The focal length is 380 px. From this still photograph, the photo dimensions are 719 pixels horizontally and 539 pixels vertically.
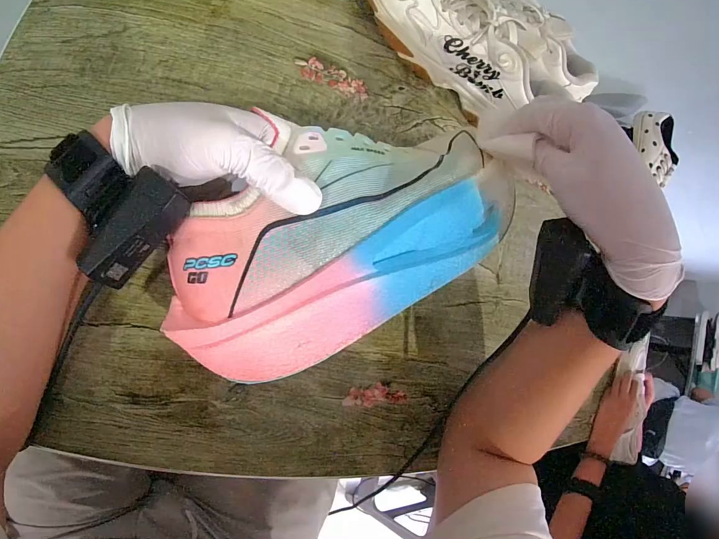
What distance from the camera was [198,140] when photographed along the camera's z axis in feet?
0.594

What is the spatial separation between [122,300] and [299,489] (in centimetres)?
29.4

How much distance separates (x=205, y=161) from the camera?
7.27 inches

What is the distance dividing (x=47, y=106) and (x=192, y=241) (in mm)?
179

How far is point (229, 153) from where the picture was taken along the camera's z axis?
18.5 cm

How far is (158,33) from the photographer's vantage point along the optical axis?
0.241 metres

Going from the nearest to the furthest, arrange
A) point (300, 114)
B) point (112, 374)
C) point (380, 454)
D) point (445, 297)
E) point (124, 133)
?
point (124, 133), point (112, 374), point (300, 114), point (380, 454), point (445, 297)

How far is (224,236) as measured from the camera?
199 millimetres

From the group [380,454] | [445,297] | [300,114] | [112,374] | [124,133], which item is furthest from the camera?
[445,297]

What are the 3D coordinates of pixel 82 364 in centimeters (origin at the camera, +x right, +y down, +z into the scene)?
(-19.6, 6.9, 21.5)

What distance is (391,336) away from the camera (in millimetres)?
337

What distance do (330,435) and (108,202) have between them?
0.833 ft

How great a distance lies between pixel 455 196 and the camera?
0.235 m

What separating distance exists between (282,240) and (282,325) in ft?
0.157

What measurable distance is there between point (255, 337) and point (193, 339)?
40mm

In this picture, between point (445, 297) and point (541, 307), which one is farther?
point (445, 297)

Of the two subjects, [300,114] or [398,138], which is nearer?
[300,114]

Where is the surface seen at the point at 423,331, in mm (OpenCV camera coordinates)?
(61, 57, 354)

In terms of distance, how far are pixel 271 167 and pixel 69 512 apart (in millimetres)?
418

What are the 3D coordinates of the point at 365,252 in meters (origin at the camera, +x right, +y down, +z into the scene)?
(0.004, -0.010, 0.223)

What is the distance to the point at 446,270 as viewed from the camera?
0.779 feet

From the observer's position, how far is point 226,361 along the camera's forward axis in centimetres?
20.4
